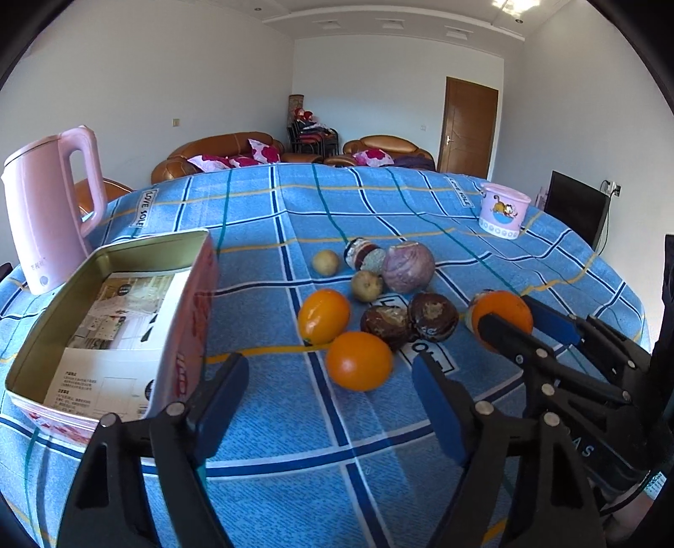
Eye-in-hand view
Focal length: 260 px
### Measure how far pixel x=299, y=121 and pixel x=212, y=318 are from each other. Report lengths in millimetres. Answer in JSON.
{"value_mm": 4153}

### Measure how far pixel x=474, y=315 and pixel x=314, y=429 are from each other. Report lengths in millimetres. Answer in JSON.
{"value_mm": 120}

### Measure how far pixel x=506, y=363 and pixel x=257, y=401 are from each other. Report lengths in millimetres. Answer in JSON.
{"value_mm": 183}

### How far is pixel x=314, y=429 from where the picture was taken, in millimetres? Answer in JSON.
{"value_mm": 124}

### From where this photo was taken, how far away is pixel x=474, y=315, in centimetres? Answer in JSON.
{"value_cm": 14.7}

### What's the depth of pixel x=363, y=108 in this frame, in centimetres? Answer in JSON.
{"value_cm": 341.5}

